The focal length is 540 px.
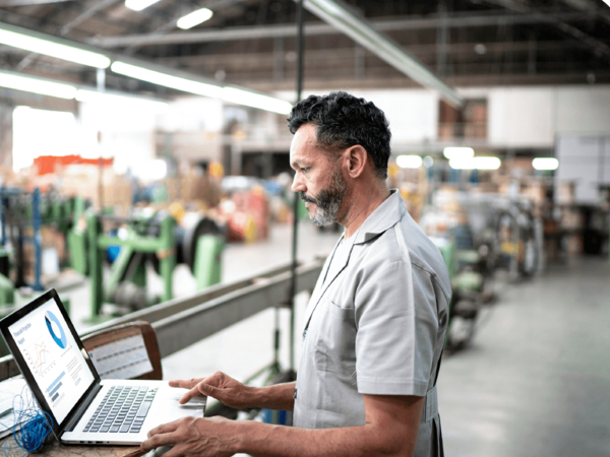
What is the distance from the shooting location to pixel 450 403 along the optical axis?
4371 millimetres

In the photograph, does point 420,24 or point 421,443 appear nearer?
point 421,443

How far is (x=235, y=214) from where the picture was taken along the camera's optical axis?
1342cm

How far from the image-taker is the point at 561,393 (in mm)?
4652

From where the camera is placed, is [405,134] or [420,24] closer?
[420,24]

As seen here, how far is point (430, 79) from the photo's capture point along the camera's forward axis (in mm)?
6850

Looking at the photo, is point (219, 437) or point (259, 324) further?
point (259, 324)

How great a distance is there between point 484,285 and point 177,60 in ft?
51.8

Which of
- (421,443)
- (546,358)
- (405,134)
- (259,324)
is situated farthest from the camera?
(405,134)

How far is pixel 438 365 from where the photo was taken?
1.48 m

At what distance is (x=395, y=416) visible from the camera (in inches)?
46.7

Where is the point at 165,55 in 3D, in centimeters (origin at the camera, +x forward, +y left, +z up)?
(1996, 514, 638)

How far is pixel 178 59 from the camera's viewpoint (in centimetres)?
2014

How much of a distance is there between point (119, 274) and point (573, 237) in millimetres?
11601

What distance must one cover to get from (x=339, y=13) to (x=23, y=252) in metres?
6.02

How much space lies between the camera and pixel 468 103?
18713mm

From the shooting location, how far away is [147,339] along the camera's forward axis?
1878 mm

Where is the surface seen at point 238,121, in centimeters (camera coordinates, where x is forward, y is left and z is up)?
(2203, 271, 436)

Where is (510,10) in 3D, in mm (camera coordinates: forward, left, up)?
(14121, -5373, 5691)

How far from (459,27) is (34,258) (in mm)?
15027

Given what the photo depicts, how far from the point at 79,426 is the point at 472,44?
18151mm

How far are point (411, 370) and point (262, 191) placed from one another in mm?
13807

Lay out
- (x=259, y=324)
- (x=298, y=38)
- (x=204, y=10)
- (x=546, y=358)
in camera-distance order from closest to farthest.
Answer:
(x=298, y=38)
(x=204, y=10)
(x=546, y=358)
(x=259, y=324)
